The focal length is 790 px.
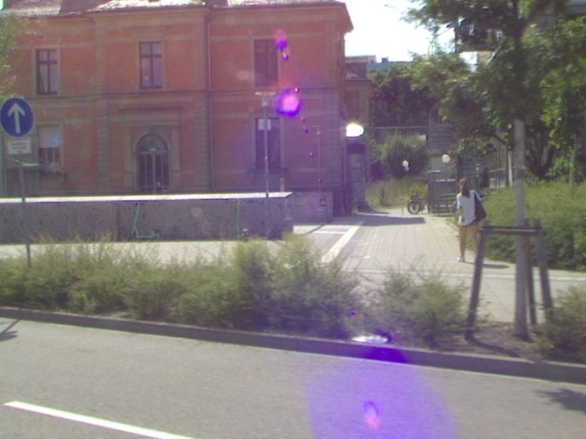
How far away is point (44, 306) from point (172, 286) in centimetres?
233

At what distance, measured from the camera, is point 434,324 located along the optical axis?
7902 mm

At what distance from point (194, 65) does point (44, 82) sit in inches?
362

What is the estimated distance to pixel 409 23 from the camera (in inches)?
320

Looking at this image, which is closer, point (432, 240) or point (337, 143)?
point (432, 240)

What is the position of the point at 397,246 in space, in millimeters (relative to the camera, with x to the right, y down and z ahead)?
(2715, 692, 20581)

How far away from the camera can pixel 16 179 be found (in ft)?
118

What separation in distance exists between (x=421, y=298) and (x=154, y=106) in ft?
117

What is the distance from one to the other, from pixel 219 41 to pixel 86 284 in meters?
33.5

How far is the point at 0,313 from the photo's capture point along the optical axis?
11.6m

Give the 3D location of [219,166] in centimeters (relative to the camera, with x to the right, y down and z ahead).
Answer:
(-397, -280, 4324)

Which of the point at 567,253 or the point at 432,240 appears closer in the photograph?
the point at 567,253

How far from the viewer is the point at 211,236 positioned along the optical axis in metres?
24.3

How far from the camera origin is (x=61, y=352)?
8.52 m

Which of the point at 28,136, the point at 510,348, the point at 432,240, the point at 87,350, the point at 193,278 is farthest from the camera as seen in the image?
the point at 432,240

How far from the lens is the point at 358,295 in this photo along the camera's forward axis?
396 inches

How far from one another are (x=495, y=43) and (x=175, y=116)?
35.6 metres

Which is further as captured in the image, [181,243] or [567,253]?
[181,243]

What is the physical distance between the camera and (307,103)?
1669 inches

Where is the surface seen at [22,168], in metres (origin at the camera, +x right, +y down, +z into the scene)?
(-12.18, -2.22, 36.17)

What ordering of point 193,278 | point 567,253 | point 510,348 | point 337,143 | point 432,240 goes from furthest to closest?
point 337,143
point 432,240
point 567,253
point 193,278
point 510,348

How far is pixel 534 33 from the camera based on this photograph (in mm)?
8988

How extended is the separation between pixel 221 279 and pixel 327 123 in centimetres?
3307
